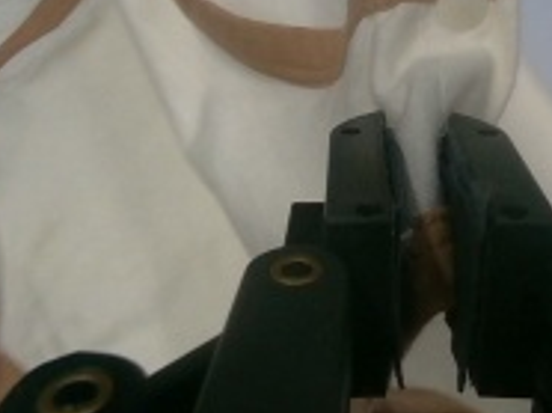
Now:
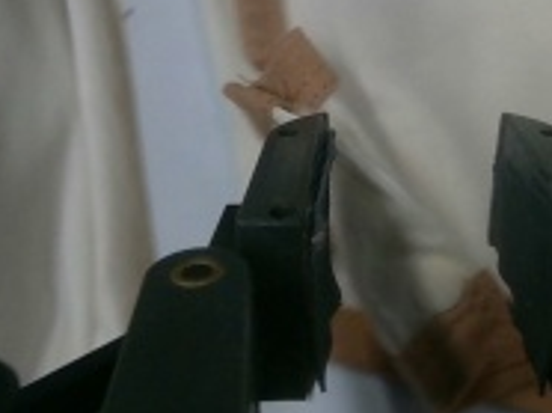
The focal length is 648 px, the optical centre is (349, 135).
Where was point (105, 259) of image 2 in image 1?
out of view
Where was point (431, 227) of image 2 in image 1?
out of view
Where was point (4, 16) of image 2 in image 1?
out of view
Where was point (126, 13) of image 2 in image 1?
out of view
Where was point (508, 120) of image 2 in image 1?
on the gripper
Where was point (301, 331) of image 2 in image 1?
on the gripper
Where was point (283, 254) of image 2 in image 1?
on the gripper
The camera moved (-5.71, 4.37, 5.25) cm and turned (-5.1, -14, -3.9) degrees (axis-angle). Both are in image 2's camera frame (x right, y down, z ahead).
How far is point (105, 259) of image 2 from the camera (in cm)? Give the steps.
Same point in image 1: out of view, so can't triangulate
Estimated depth: about 16.9 cm
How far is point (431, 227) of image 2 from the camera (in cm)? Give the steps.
Same point in image 1: out of view, so can't triangulate
Estimated depth: about 13.2 cm
